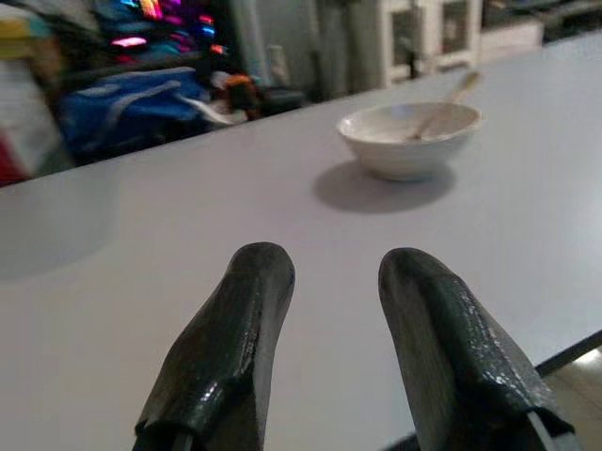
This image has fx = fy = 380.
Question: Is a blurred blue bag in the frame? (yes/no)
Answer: Yes

